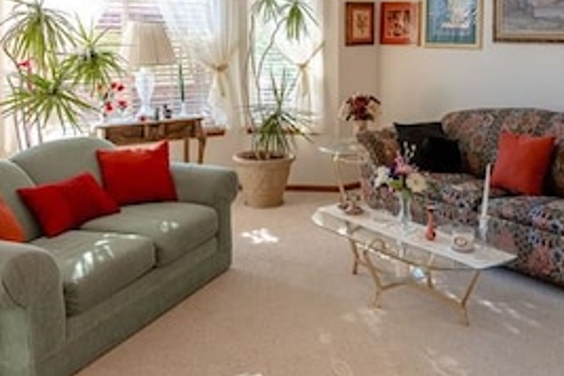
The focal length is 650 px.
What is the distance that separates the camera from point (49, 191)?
3.72 metres

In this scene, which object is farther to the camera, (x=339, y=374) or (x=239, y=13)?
(x=239, y=13)

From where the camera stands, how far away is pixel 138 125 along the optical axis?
5154mm

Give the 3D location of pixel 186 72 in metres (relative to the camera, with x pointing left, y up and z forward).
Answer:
(0.83, 1.05, 5.91)

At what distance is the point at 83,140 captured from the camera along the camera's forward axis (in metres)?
4.29

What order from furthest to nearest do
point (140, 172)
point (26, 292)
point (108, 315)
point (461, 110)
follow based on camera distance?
point (461, 110) > point (140, 172) > point (108, 315) > point (26, 292)

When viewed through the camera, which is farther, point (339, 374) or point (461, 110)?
point (461, 110)

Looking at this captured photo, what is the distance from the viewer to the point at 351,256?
446cm

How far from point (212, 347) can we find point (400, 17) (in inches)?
144

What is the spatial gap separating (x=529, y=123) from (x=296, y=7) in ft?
7.71

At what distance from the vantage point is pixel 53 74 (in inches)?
196

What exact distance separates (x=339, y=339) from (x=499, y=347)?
794mm

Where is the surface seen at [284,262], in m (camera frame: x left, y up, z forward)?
(-0.03, -0.48, 4.42)

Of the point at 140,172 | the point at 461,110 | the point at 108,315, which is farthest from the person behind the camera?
the point at 461,110

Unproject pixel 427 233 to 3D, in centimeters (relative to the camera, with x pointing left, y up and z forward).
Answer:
(-78, -23, 340)

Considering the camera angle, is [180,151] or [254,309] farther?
[180,151]

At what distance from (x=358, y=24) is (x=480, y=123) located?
5.50 ft

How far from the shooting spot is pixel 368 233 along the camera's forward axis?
369 cm

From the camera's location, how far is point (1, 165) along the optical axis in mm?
3739

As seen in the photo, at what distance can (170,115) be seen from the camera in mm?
5625

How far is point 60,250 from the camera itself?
3.42m

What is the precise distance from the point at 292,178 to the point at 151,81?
1599 mm

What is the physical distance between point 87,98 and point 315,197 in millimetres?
2130
